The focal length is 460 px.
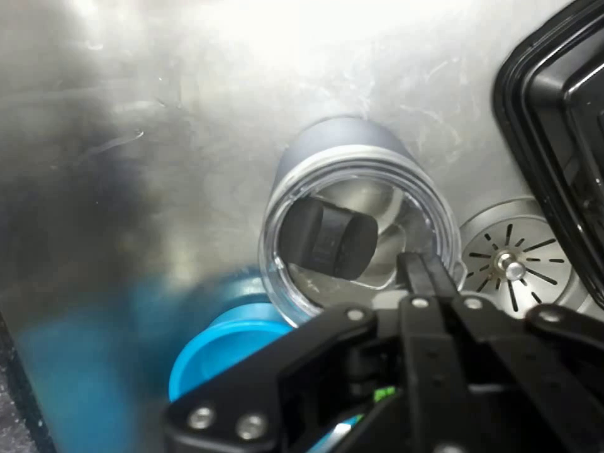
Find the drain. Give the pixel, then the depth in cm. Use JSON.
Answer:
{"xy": [513, 265], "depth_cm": 32.0}

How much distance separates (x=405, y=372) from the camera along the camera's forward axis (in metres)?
0.091

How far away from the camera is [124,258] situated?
325 millimetres

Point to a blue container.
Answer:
(223, 347)

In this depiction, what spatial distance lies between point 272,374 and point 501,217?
10.30 inches

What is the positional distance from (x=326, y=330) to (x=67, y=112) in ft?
0.753

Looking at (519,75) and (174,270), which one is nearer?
(519,75)

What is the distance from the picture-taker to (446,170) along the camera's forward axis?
0.301 meters

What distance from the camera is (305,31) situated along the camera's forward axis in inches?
10.87

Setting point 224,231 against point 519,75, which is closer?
point 519,75

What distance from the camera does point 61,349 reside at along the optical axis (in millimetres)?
242

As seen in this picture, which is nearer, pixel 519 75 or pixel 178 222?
pixel 519 75

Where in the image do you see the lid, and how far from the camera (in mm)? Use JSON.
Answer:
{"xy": [360, 233], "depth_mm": 205}

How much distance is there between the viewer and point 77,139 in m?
0.278

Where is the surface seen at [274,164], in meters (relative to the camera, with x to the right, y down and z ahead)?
(-0.018, -0.041, 0.307)

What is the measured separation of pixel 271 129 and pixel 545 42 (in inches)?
6.84

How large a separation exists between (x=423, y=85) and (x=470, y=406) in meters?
0.241

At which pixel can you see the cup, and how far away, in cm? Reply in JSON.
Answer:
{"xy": [348, 151], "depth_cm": 20.0}

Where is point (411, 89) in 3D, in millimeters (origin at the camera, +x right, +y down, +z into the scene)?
(69, -85, 284)

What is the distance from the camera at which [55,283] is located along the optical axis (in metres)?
0.243

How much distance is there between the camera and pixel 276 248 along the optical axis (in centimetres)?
21.4
